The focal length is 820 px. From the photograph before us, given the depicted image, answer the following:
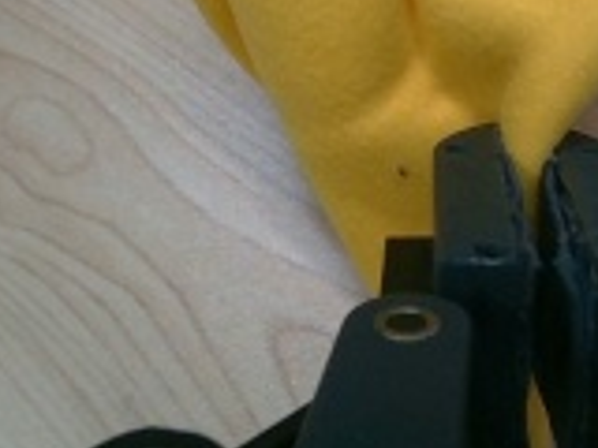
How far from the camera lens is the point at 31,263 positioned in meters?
0.158

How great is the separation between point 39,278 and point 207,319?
0.110 feet

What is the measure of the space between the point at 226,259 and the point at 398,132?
0.052 metres

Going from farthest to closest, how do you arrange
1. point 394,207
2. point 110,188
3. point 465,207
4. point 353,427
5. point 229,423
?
1. point 110,188
2. point 229,423
3. point 394,207
4. point 465,207
5. point 353,427

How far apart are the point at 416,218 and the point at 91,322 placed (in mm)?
66

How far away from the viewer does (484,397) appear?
0.077 meters

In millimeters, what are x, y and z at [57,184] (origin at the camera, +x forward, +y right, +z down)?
(165, -45, -8)

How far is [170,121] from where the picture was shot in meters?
0.164

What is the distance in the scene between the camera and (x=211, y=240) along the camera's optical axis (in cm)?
15.0

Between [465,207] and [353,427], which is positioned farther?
[465,207]

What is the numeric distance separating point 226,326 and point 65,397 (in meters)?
0.028

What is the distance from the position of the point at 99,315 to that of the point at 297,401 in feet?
0.129

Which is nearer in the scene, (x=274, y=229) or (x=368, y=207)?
(x=368, y=207)

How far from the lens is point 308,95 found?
0.106 meters

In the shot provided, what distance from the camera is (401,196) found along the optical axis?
110 mm

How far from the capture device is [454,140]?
0.319ft

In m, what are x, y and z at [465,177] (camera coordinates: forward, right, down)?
(0.089, 0.018, -0.005)

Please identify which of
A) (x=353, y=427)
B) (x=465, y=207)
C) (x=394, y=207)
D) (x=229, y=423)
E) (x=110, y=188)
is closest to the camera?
(x=353, y=427)

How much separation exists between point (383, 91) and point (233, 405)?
0.194ft

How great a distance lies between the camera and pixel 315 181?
0.118 metres

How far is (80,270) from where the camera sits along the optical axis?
155 mm

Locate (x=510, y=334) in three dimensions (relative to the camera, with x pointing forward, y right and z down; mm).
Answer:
(76, 20, 10)

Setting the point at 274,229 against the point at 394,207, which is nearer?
the point at 394,207
